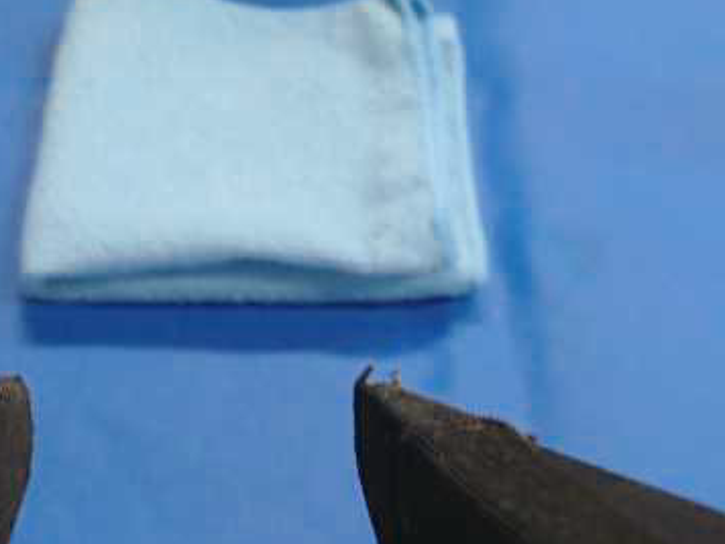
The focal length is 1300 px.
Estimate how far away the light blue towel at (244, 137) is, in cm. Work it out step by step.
Actual span ≈ 14.6 cm
Edge pixels: (41, 143), (467, 132)
Span in the image = sqrt((467 - 41)^2 + (143 - 132)^2) = 426 px
Distance from the camera = focal length * actual span / span in the image = 1300 * 14.6 / 426 = 44.6 cm
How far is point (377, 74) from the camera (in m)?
0.455
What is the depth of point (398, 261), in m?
0.391
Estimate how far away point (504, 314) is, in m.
0.397
